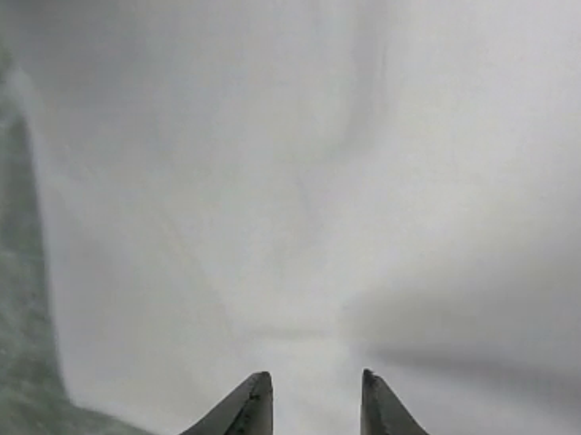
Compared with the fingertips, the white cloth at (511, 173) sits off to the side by 5.2 cm right.
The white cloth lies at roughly 16.9 cm from the camera.
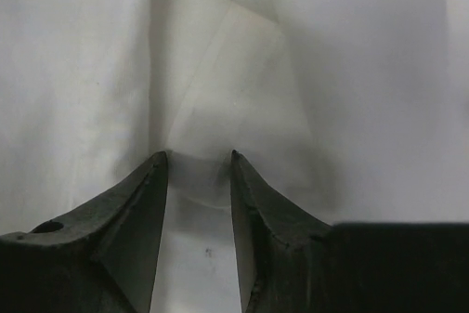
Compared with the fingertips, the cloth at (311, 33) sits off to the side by 3.4 cm right.
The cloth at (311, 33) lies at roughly 10.3 cm from the camera.
